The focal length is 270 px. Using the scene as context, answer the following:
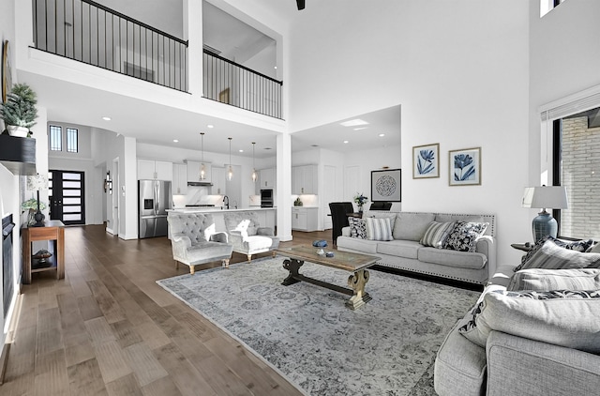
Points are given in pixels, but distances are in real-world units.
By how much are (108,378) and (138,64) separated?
8.07 metres

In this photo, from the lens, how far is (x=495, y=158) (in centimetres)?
410

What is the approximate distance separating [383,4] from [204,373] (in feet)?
21.0

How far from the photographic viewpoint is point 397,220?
187 inches

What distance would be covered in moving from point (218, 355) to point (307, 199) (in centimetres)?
749

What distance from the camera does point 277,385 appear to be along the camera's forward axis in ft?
5.57

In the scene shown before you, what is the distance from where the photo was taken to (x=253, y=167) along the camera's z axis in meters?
10.8

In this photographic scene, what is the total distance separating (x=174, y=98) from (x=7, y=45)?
2.42 meters

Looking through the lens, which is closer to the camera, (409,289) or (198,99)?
(409,289)

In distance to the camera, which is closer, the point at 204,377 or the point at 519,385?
the point at 519,385

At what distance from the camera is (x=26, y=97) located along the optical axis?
7.09 feet

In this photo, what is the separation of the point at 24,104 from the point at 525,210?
576 centimetres

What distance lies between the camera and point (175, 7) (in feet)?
19.6

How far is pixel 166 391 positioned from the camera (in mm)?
1630

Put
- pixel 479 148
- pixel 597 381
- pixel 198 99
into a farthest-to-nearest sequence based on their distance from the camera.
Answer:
1. pixel 198 99
2. pixel 479 148
3. pixel 597 381

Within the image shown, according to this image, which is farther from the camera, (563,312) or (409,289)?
(409,289)

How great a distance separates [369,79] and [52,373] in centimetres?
590

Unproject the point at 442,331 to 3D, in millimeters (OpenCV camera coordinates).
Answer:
(1238, 1156, 2322)

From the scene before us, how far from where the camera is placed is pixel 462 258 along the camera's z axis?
3.47 metres

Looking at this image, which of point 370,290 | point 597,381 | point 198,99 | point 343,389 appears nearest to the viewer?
point 597,381

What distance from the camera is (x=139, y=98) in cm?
447

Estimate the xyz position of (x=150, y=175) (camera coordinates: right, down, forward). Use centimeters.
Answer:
(-442, -68, 792)

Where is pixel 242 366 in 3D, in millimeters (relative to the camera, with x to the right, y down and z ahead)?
(-406, 1184, 1888)
